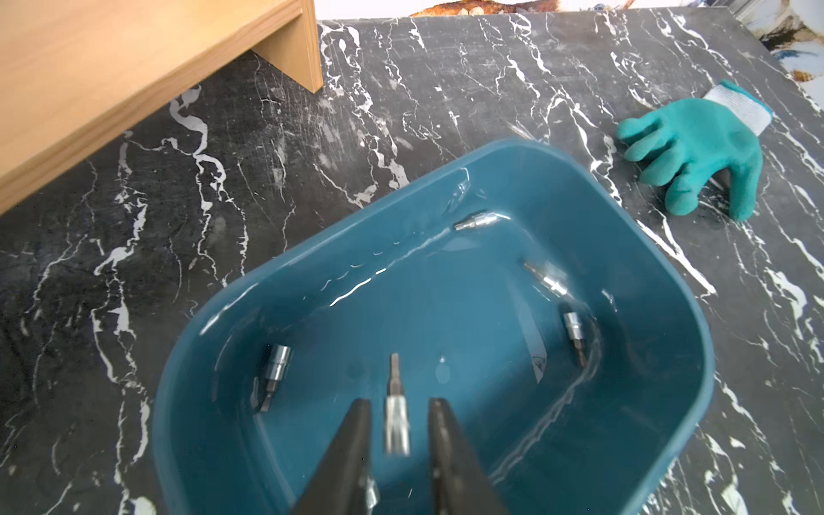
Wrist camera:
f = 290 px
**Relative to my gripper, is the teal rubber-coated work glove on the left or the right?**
Right, judging by the image.

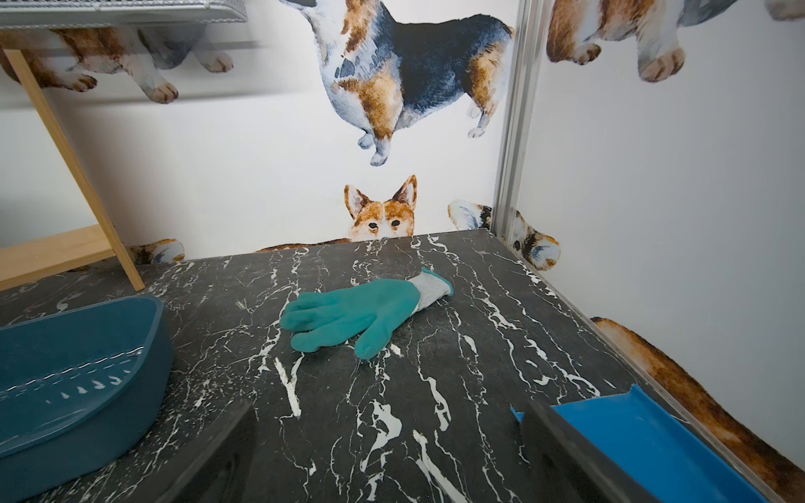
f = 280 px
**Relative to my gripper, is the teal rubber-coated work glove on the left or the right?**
Left, judging by the image.

